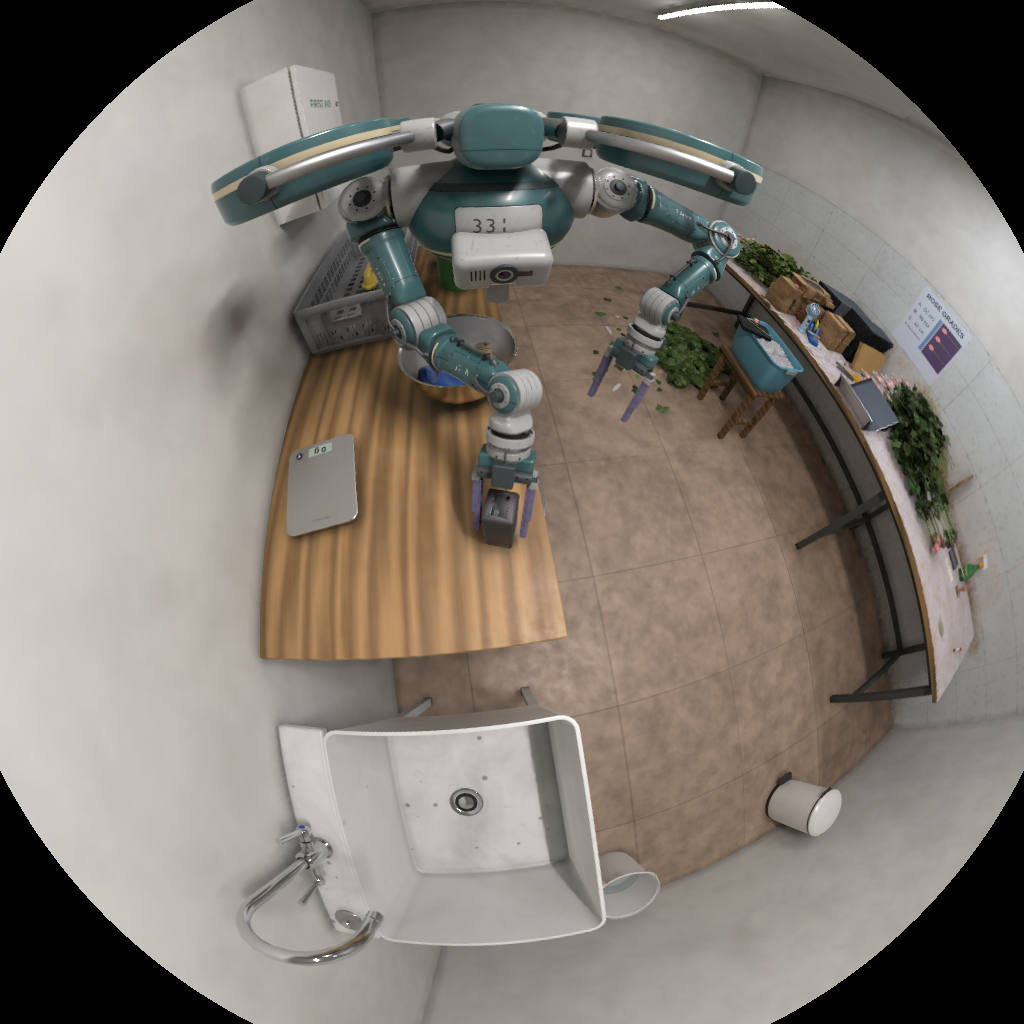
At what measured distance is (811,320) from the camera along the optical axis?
1181mm

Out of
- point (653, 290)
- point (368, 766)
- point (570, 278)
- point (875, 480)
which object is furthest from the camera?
point (570, 278)

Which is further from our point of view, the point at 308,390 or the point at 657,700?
the point at 657,700

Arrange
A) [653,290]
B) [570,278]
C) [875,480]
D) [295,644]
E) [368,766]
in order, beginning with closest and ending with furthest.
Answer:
1. [653,290]
2. [295,644]
3. [368,766]
4. [875,480]
5. [570,278]

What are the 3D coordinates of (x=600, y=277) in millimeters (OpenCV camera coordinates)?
(830, -2198, 2654)

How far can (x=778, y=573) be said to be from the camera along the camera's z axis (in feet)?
4.978

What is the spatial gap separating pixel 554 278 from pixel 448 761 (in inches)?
132.41

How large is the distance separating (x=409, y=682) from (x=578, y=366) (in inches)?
79.94

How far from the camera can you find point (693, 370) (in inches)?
80.10

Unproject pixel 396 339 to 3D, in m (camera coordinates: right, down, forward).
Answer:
(-0.178, -0.267, 0.469)

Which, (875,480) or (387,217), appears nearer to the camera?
(387,217)

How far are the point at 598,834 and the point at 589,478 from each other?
5.696 feet

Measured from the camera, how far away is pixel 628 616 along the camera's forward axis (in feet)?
4.727

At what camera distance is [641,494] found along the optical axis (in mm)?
1696

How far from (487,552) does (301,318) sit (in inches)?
31.73

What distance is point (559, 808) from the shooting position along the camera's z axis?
0.680 metres

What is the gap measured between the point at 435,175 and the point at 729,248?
0.514 m

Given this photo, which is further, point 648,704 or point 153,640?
point 648,704

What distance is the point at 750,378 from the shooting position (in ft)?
4.869

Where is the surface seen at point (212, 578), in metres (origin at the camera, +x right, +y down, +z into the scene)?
(-0.513, 0.114, 0.428)

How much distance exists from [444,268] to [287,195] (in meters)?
0.846

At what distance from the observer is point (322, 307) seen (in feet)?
2.326

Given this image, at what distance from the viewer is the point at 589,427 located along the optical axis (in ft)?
6.117
